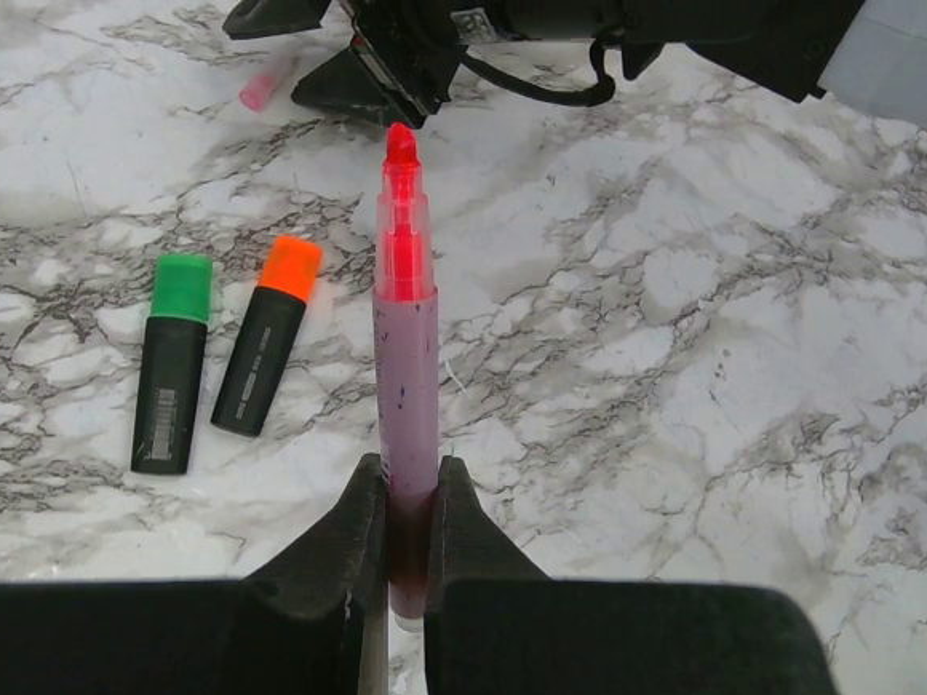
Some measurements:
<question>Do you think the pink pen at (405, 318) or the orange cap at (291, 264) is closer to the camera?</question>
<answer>Between the pink pen at (405, 318) and the orange cap at (291, 264), the one more in the foreground is the pink pen.</answer>
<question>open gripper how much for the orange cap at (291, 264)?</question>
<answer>The orange cap at (291, 264) is approximately 0.026 m in width.</answer>
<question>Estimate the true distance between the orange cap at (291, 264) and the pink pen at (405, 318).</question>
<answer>The vector from the orange cap at (291, 264) to the pink pen at (405, 318) has a length of 0.240 m.</answer>
